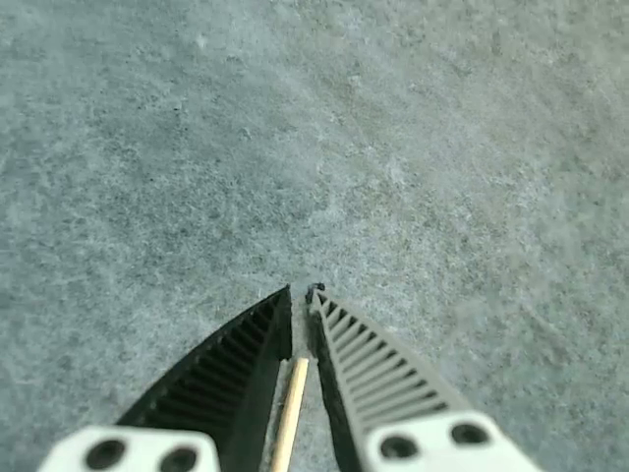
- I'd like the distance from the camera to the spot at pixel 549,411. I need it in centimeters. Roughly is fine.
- 18 cm.
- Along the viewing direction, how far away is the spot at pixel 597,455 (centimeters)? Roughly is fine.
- 19 cm.
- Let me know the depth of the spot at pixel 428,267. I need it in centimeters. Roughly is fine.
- 18 cm.
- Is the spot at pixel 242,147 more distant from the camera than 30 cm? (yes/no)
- No.
